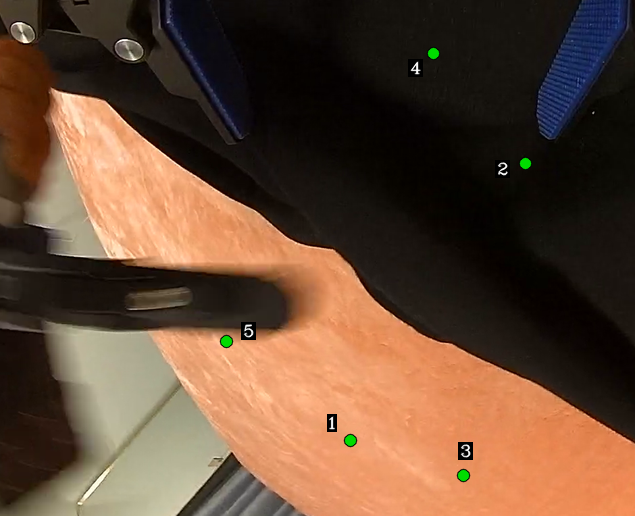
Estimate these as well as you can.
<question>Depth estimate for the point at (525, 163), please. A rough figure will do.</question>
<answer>0.13 meters</answer>
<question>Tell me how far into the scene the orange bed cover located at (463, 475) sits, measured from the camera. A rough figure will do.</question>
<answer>0.30 meters</answer>
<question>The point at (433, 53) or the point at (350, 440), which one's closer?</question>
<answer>the point at (433, 53)</answer>
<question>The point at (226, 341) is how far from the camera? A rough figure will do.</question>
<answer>0.52 meters</answer>
